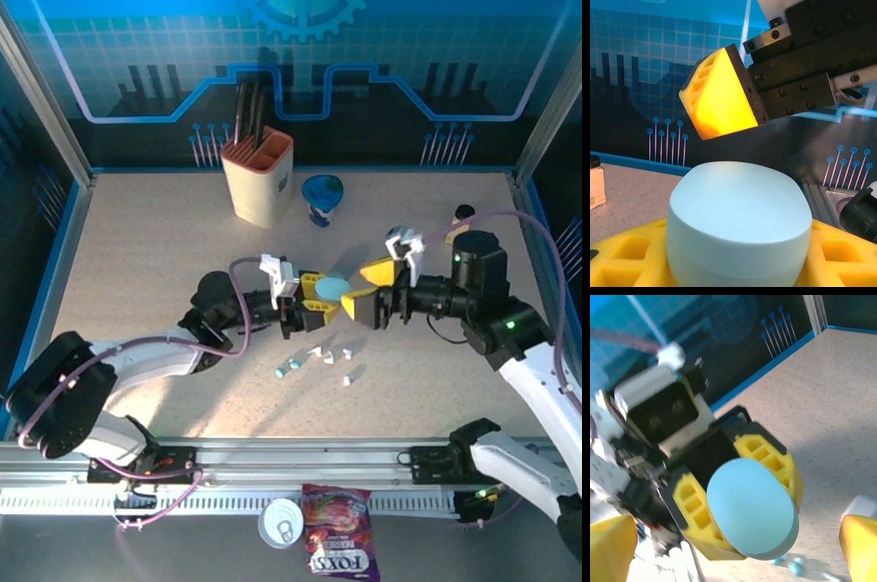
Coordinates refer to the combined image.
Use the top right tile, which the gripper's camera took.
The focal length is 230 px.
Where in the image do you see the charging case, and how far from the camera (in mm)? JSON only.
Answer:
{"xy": [740, 221], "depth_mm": 53}

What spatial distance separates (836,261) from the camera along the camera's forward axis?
6.9 cm

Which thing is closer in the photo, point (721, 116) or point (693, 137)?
point (721, 116)

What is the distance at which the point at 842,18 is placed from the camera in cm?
12.8

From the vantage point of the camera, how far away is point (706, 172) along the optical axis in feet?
0.25

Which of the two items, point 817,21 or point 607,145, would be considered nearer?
point 817,21

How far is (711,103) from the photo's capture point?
125 millimetres

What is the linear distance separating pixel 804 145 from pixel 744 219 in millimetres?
638

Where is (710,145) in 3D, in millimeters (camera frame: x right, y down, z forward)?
(-68, 6, 693)

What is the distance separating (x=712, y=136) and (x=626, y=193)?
0.50 metres

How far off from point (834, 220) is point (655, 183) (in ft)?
1.47

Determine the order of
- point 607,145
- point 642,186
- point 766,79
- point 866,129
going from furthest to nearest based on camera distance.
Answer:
point 607,145
point 866,129
point 642,186
point 766,79

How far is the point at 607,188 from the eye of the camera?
555 millimetres

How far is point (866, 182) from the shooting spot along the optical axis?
675 millimetres

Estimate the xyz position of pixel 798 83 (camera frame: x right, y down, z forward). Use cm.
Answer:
(4.5, -4.1, 15.8)

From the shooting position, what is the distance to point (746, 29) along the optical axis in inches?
22.80

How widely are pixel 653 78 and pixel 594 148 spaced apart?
1.034 ft

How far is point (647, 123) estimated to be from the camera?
69.4 centimetres
